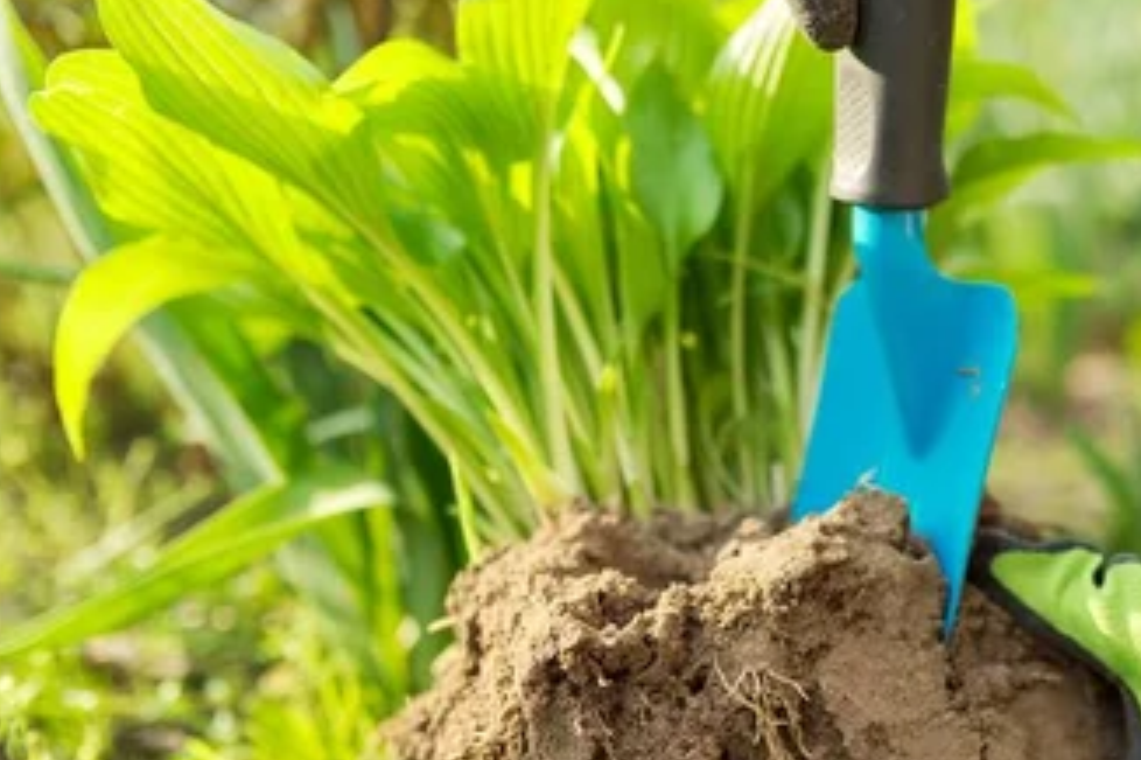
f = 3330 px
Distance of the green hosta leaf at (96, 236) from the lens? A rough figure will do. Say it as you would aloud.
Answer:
One hundred fourteen centimetres.
